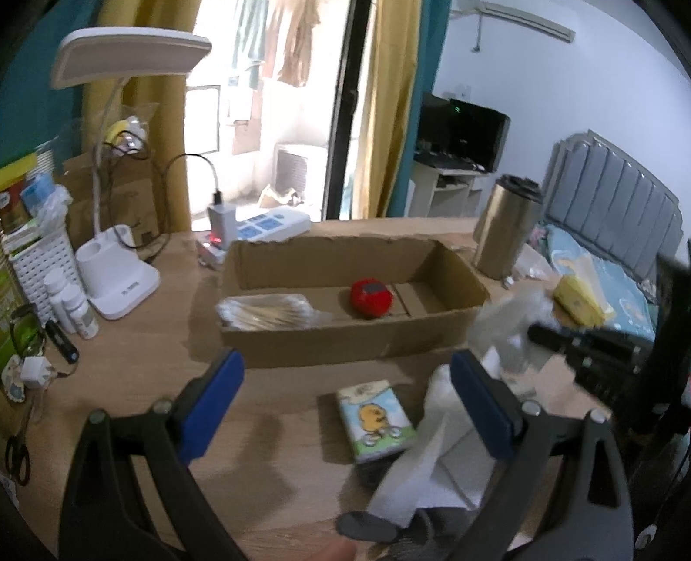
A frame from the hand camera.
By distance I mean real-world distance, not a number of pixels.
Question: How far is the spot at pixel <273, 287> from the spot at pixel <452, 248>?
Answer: Approx. 0.32 metres

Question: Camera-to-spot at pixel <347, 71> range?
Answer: Approx. 0.90 metres

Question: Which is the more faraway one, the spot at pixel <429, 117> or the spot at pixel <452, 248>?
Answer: The spot at pixel <429, 117>

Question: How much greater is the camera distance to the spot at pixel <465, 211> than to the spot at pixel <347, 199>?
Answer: Approx. 0.34 metres

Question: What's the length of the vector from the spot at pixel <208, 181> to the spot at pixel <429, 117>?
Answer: Approx. 1.81 metres

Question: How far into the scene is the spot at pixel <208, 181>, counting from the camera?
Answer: Approx. 1.97 metres

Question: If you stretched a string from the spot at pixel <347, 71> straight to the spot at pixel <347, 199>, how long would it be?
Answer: Approx. 0.67 metres

